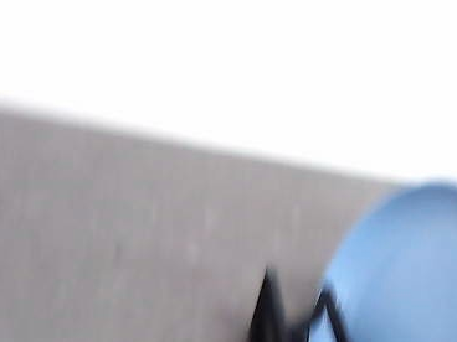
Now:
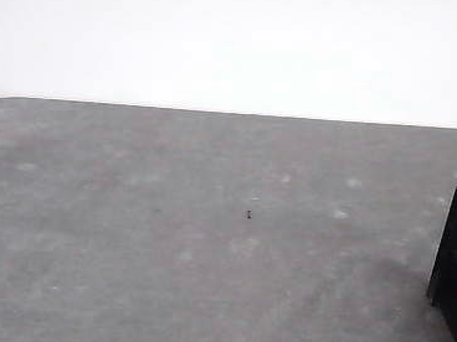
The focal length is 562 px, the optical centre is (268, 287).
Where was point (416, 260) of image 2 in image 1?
[246, 299]
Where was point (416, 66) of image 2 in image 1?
[273, 108]
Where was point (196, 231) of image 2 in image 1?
[73, 266]
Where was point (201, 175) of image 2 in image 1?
[80, 204]
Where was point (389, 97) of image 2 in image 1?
[250, 130]
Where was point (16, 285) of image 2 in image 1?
out of view
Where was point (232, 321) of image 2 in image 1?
out of view
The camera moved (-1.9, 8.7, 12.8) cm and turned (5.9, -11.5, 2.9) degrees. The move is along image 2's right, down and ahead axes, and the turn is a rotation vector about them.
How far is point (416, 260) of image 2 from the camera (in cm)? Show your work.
Same point in image 1: (246, 299)
Lens distortion: small
Without the rotation = (246, 299) rotated by (-5.9, 11.5, -2.9) degrees = (362, 356)
Disparity in y = 356 - 260 = 96 px
Pixels from centre = 356 - 287 = 69 px
Depth = (focal length * move down - pixels from centre * move ahead) / disparity = (562 * 8.7 - 69 * 12.8) / 96 = (4889.4 - 883.2) / 96 = 4006.2 / 96 = 41.7 cm
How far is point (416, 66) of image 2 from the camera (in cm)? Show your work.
Same point in image 1: (273, 108)
Lens distortion: small
Without the rotation = (273, 108) rotated by (-5.9, 11.5, -2.9) degrees = (378, 164)
Disparity in y = 164 - 66 = 98 px
Pixels from centre = 164 - 287 = -123 px
Depth = (focal length * move down - pixels from centre * move ahead) / disparity = (562 * 8.7 - (-123) * 12.8) / 98 = (4889.4 - (-1574.4)) / 98 = 6463.8 / 98 = 66.0 cm
